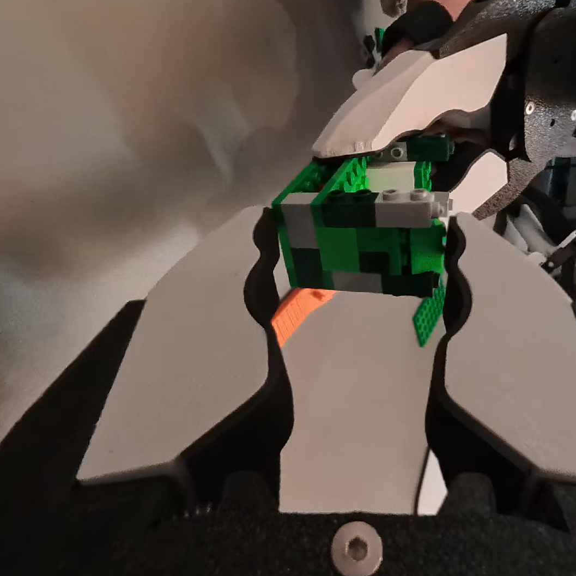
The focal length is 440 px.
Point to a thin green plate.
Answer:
(431, 313)

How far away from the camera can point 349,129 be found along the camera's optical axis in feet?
0.497

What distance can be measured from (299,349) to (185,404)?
0.581 feet

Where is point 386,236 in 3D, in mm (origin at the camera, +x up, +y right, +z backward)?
(16, 30, -125)

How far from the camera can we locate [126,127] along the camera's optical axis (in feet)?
0.541

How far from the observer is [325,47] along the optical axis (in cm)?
24.5

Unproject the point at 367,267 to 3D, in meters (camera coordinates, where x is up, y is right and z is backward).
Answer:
(0.007, 0.026, -0.134)

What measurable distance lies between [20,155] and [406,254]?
119 millimetres

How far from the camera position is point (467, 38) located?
14.8cm

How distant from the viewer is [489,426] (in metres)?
0.065

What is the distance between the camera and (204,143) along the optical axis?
0.190m

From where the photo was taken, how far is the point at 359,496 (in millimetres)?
312

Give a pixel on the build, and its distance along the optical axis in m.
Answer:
(359, 249), 0.131 m

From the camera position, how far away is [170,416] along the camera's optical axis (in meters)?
0.074

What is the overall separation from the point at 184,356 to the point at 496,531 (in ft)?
0.183
